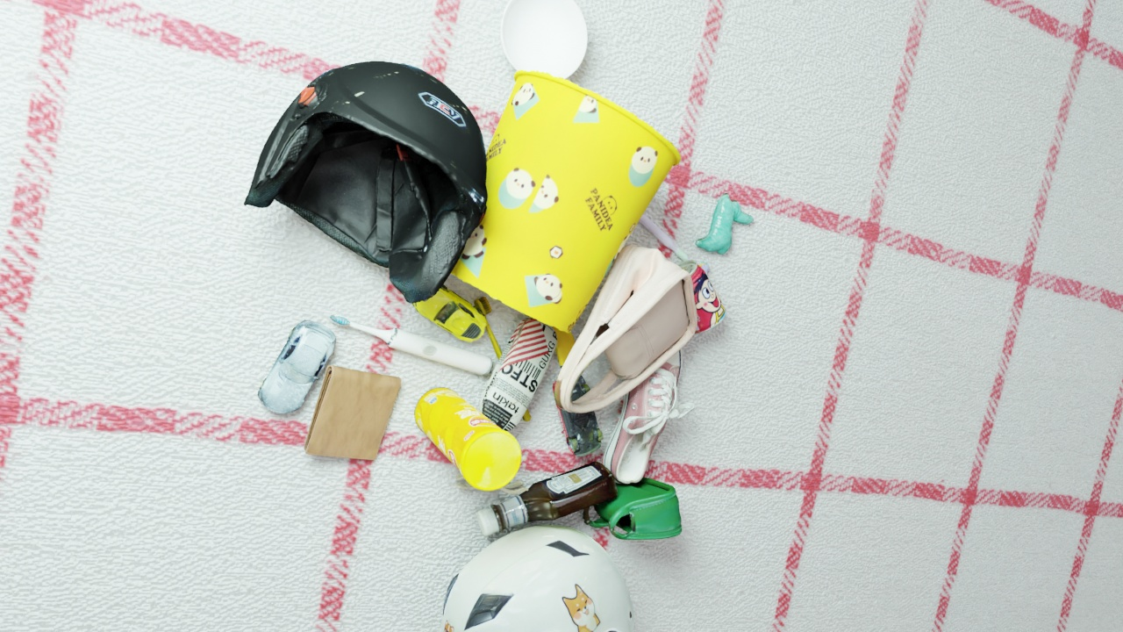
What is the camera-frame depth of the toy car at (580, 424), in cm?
114.7
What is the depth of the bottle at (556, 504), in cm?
112.8
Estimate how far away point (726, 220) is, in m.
1.20
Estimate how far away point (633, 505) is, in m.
1.13
